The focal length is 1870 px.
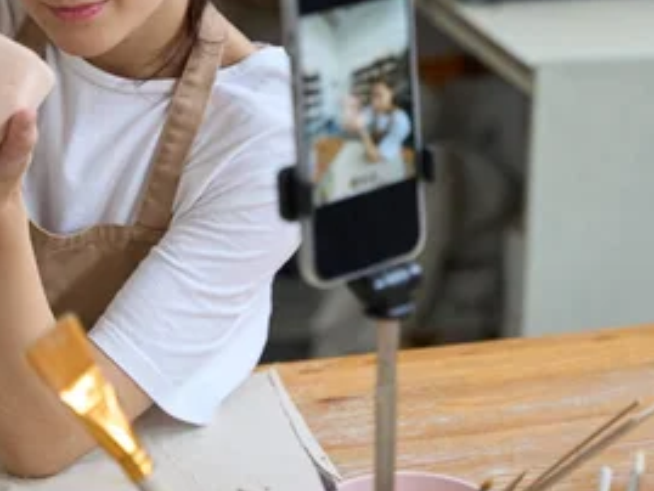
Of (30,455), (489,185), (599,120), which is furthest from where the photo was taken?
(489,185)

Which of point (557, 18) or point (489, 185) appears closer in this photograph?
point (557, 18)

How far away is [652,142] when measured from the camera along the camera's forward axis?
217cm

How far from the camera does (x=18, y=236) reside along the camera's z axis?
117 cm

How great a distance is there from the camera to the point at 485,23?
223 cm

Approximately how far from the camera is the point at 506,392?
1.37 metres

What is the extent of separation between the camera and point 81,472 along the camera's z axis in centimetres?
124

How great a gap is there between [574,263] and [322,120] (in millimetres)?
1432

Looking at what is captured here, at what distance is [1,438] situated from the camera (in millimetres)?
1211

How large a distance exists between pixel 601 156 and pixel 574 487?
0.95 metres

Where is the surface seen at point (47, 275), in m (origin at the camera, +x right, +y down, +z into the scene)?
(-0.20, 0.02, 1.34)

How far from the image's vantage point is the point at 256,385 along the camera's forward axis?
1363 millimetres

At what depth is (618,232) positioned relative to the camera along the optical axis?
7.24 feet

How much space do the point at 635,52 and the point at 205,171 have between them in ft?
3.06

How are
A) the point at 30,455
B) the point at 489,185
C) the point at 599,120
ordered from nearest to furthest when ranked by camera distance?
the point at 30,455, the point at 599,120, the point at 489,185

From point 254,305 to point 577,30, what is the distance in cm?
98

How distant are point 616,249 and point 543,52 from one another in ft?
0.87

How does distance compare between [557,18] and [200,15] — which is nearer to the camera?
[200,15]

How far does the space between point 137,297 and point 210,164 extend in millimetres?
116

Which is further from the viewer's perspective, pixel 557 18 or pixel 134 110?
pixel 557 18

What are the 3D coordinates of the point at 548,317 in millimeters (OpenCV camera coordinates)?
(262, 85, 2217)

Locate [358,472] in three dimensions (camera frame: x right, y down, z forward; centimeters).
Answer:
(2, 15, 124)

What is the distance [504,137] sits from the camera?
2846mm
